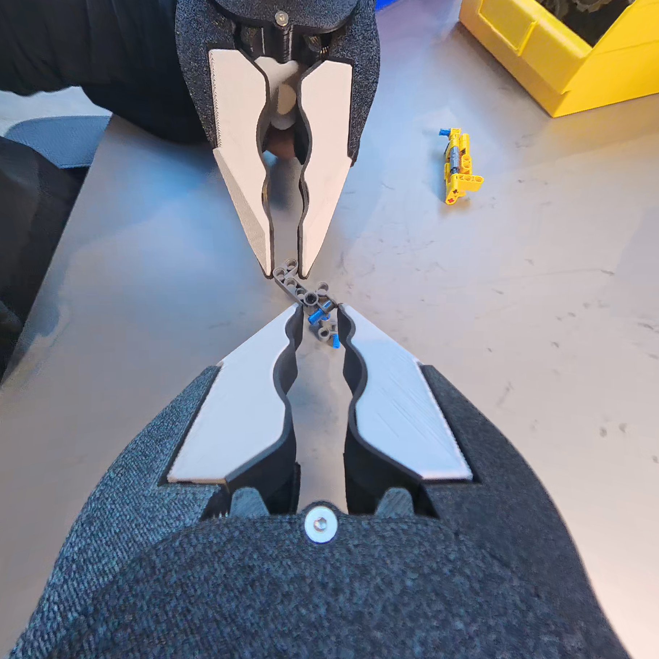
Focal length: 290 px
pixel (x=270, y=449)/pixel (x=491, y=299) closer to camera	pixel (x=270, y=449)
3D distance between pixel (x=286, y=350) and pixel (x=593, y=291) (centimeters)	22.7
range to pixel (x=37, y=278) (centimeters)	20.4
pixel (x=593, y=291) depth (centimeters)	20.6
